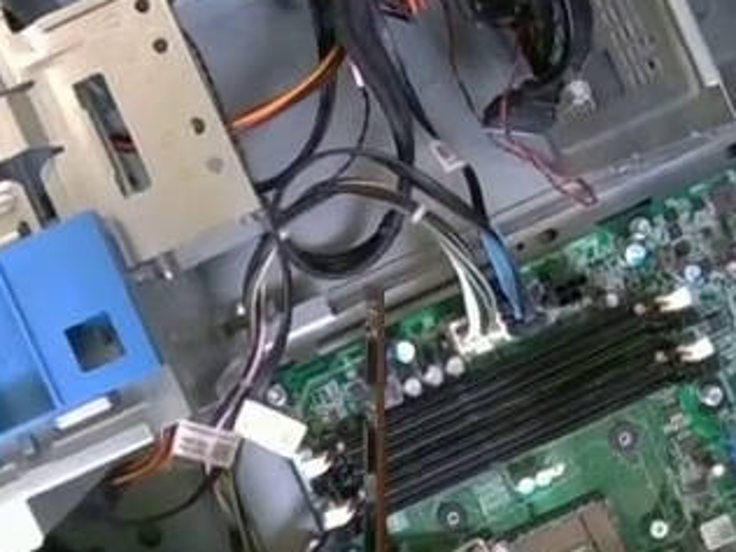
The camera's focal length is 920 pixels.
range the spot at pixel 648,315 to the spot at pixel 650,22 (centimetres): 14
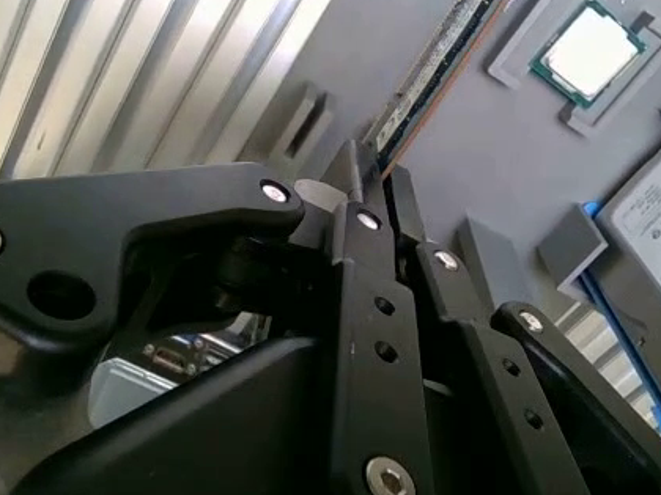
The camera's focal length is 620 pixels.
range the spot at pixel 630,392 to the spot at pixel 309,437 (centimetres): 39
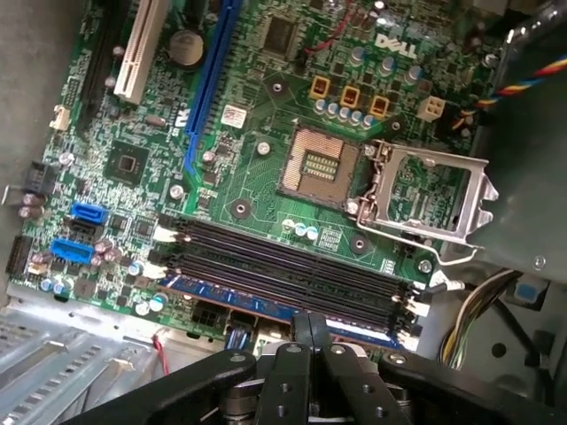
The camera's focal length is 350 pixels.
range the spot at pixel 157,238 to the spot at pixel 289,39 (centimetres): 14
